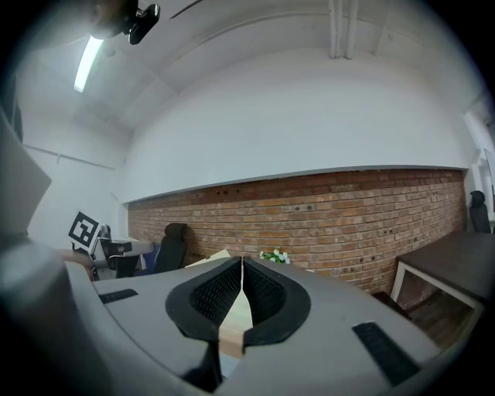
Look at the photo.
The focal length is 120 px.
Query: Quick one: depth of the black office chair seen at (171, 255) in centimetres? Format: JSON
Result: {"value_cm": 90.1}
